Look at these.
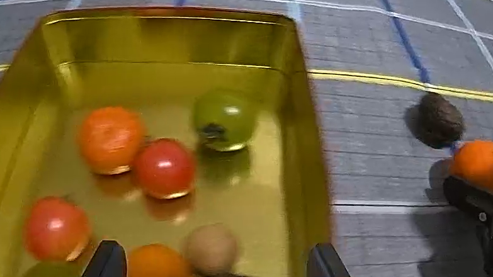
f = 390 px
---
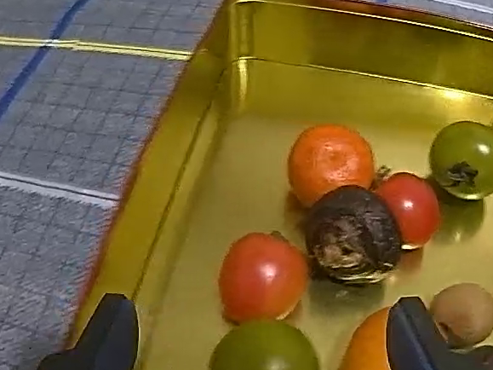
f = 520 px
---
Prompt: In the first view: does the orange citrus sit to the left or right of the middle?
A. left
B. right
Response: A

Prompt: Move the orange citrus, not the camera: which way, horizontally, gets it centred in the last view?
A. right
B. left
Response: B

